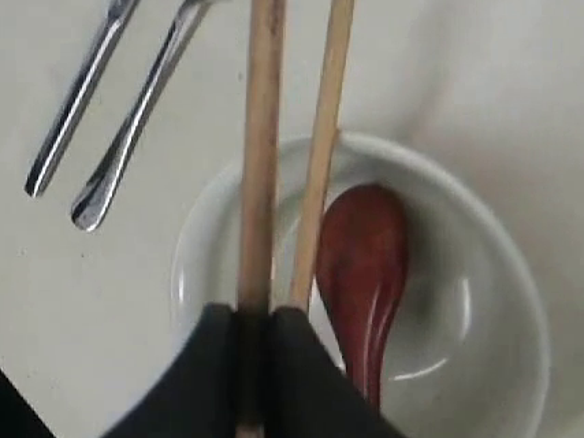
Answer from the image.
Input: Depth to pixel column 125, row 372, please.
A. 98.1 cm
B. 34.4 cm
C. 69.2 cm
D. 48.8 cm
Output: B. 34.4 cm
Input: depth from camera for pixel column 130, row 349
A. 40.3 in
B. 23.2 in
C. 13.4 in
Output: C. 13.4 in
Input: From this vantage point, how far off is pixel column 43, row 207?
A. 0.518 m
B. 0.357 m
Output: B. 0.357 m
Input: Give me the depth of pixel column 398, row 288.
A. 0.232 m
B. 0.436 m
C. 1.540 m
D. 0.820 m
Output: A. 0.232 m
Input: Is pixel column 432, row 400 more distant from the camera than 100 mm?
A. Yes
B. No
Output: A. Yes
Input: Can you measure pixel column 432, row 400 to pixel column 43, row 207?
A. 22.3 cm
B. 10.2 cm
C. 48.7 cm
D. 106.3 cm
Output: A. 22.3 cm
